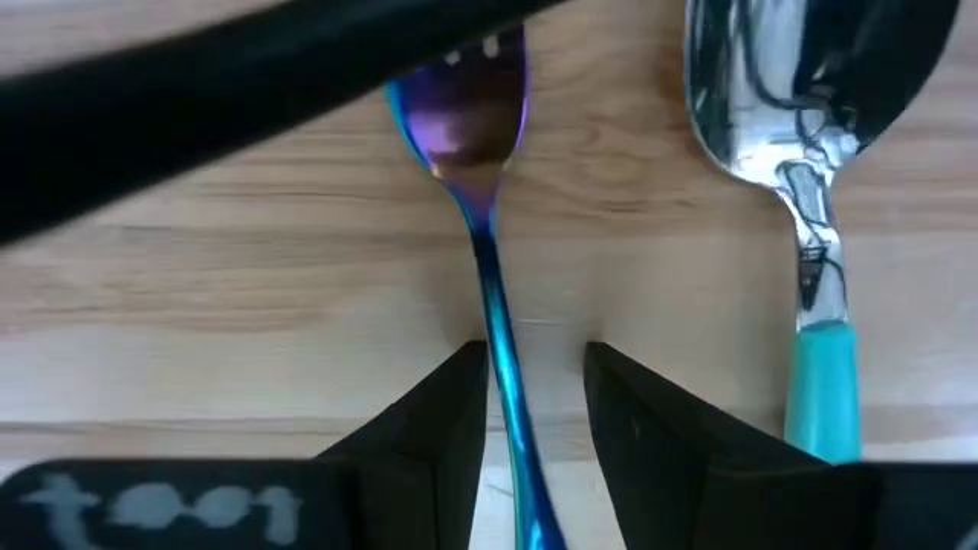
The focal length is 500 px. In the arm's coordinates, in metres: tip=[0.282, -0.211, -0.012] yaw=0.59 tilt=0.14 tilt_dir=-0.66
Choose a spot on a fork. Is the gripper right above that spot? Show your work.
Fork: pixel (486, 260)
Going straight down, the gripper lands at: (537, 361)
Gap right in the image ≈ -0.012 m
Gap up in the image ≈ 0.026 m
Image right, in the arm's axes = (cos(yaw), sin(yaw)) = (cos(0.59), sin(0.59)) = (0.831, 0.556)
Image up, in the arm's axes = (-sin(yaw), cos(yaw)) = (-0.556, 0.831)
Move = gap right × image right + gap up × image up = -0.012 × (0.831, 0.556) + 0.026 × (-0.556, 0.831) = (-0.024, 0.015) m
Goal = tip + move = (0.282, -0.211) + (-0.024, 0.015) = (0.258, -0.196) m
Distance to move = √((-0.024)² + 0.015²) = 0.028 m
Lined up (within 0.02 m)? 0.028 ≥ 0.02, so no
